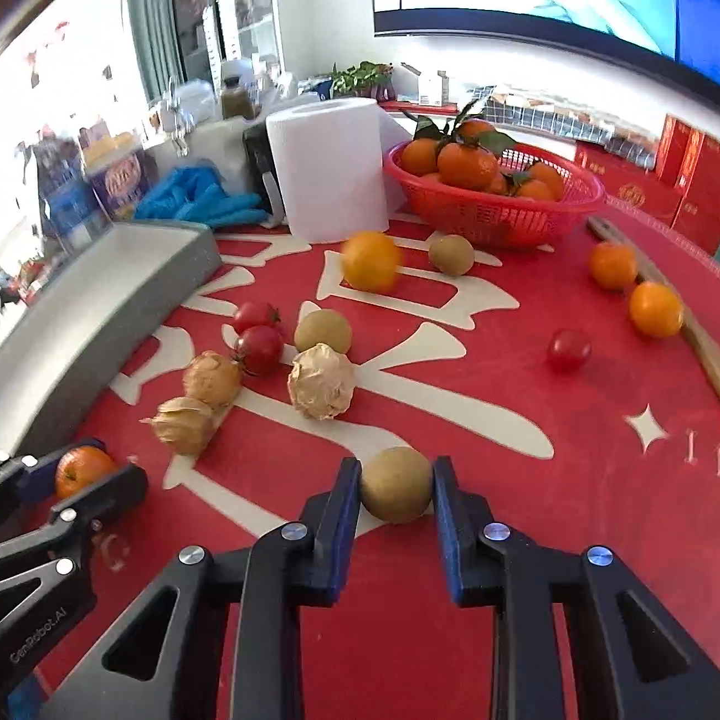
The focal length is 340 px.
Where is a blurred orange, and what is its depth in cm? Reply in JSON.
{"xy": [370, 260], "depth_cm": 17.9}
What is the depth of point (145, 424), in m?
0.147
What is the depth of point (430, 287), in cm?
19.7
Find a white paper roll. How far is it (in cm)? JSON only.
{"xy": [333, 174], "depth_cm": 19.6}
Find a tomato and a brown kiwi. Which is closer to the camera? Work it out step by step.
Tomato: pixel (570, 348), depth ≈ 14.7 cm
Brown kiwi: pixel (396, 485), depth ≈ 10.4 cm
Depths: 10.4 < 14.7
Closer: brown kiwi
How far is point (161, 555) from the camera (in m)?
0.107
